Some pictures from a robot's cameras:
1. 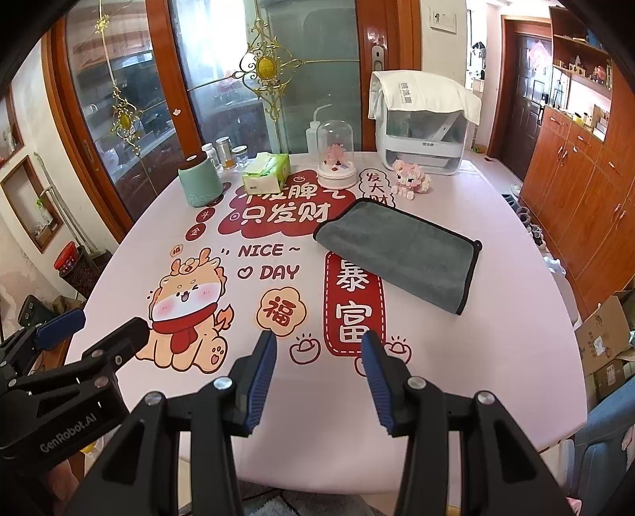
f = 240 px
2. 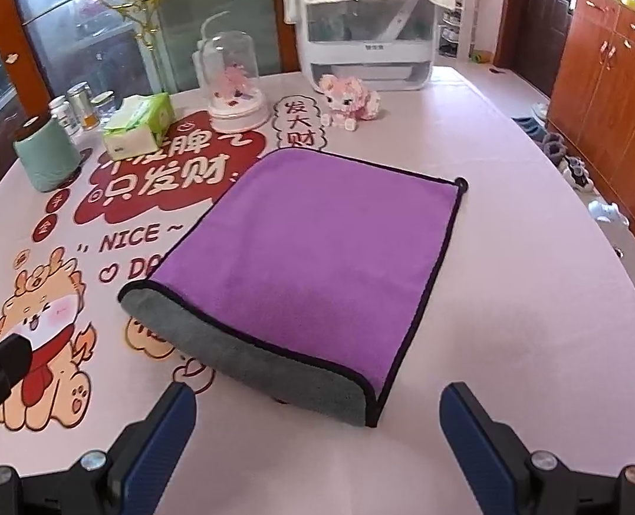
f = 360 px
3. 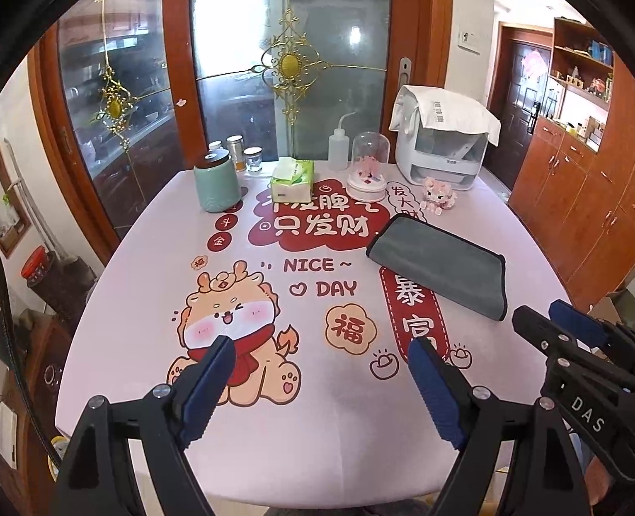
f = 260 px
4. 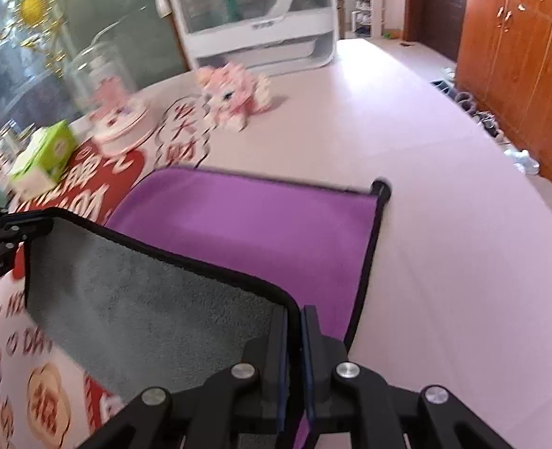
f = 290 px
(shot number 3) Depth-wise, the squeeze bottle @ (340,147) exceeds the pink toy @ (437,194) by thirteen centimetres.
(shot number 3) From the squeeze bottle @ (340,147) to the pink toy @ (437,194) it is thirty-two centimetres.
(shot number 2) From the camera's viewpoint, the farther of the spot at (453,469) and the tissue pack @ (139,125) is the tissue pack @ (139,125).
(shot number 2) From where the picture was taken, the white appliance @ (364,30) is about fifty-six centimetres away.
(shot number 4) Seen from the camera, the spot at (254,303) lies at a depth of fourteen centimetres.
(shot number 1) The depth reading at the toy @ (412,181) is fifty-two centimetres.
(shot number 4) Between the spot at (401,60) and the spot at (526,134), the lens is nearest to the spot at (526,134).
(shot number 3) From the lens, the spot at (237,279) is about forty-five centimetres away.
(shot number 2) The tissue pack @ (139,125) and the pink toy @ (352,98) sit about thirty-five centimetres from each other.
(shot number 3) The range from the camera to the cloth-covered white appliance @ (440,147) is sixty-two centimetres.
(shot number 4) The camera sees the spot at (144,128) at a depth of thirty-nine centimetres.
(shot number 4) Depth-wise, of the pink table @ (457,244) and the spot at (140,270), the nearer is the spot at (140,270).
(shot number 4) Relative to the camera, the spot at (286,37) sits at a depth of thirty-nine centimetres.
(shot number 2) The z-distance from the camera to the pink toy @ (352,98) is fifty-three centimetres.
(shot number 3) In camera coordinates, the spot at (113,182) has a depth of eighty-eight centimetres.
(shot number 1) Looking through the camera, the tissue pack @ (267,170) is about fifty-eight centimetres away.
